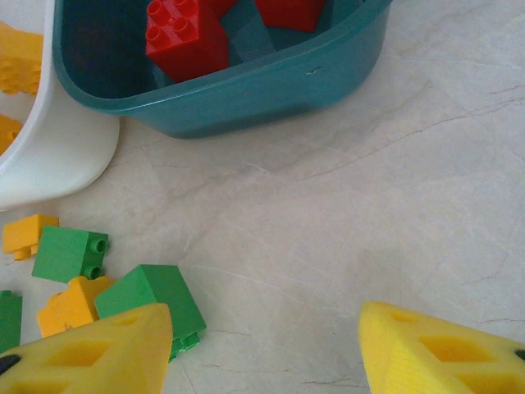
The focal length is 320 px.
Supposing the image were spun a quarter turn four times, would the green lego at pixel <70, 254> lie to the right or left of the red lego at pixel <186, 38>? left
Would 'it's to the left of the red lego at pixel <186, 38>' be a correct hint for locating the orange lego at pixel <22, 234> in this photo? yes
